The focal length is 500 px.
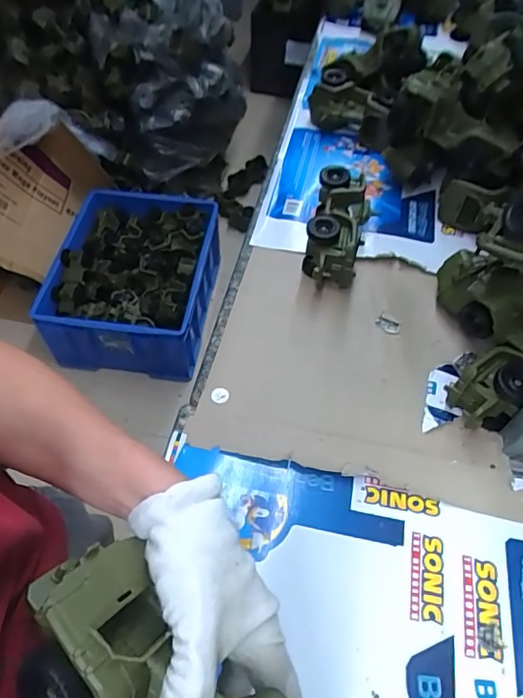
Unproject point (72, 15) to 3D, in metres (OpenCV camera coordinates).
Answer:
(-0.565, -1.000, 1.487)

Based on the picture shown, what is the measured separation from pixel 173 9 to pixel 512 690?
1776 mm

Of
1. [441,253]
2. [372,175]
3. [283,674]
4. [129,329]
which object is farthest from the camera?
[129,329]

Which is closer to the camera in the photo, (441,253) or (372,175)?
(441,253)

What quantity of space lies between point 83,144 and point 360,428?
49.02 inches

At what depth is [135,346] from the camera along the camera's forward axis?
1.307 m

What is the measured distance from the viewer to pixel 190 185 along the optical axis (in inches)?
68.68

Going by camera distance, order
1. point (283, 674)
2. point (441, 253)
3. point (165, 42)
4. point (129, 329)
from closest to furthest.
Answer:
point (283, 674) < point (441, 253) < point (129, 329) < point (165, 42)

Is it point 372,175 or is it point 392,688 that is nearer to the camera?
point 392,688

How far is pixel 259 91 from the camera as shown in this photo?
2.254m

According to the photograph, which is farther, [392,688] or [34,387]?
[392,688]

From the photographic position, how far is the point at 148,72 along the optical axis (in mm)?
1347

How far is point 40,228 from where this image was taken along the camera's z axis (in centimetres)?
139.1

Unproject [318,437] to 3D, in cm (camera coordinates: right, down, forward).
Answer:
(6.5, 9.9, 55.8)

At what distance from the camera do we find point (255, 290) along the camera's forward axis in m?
0.690

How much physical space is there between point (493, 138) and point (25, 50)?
145.9 cm

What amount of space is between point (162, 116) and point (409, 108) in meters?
1.081

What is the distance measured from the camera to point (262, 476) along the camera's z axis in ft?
1.745

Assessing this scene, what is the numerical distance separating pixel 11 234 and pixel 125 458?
1.259 m

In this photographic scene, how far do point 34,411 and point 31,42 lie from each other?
5.384ft

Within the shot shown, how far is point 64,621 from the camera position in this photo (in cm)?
24.8

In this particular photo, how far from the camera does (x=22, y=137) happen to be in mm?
1322

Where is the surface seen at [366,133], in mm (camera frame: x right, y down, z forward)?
(184, -376, 867)
